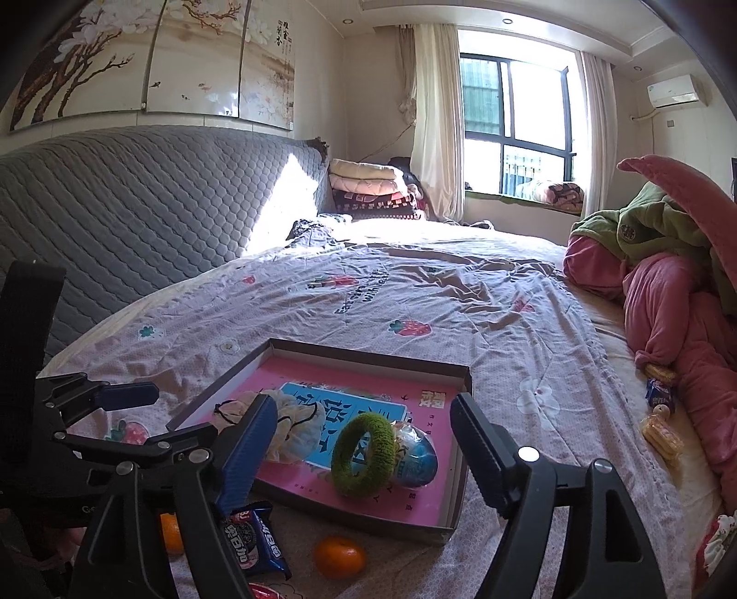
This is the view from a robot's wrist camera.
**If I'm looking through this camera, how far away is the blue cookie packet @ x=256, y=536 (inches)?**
Roughly 6.2 inches.

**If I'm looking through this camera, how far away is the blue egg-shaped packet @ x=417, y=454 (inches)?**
Roughly 8.0 inches.

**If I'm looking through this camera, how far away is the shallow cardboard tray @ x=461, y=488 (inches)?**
Roughly 7.6 inches.

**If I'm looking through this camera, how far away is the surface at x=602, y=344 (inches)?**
Roughly 16.8 inches.

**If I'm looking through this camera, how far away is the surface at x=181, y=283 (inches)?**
Roughly 29.0 inches.

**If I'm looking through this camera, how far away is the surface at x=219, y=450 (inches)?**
Roughly 3.1 inches.

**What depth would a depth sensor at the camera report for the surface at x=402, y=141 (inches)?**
Estimated at 91.1 inches.

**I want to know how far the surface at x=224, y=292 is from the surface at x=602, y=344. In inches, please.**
About 34.4 inches apart.

